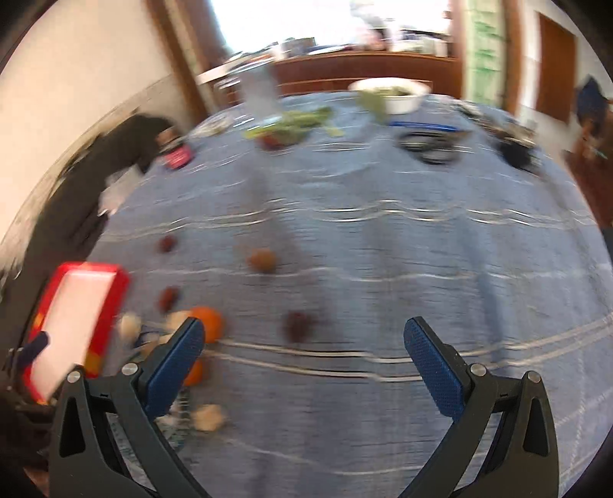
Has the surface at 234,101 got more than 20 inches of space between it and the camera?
Yes.
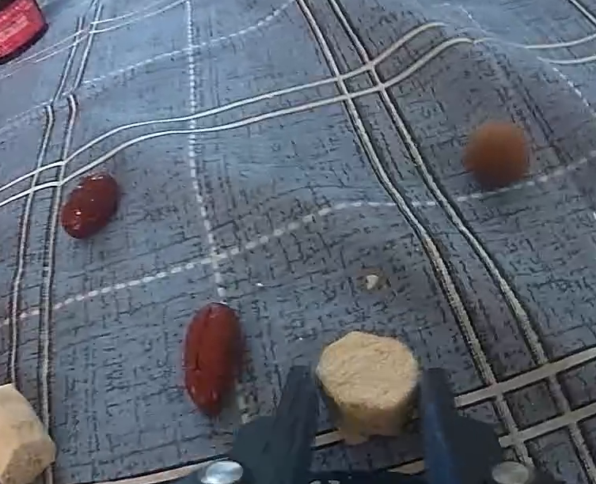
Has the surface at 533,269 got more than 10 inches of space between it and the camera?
No.
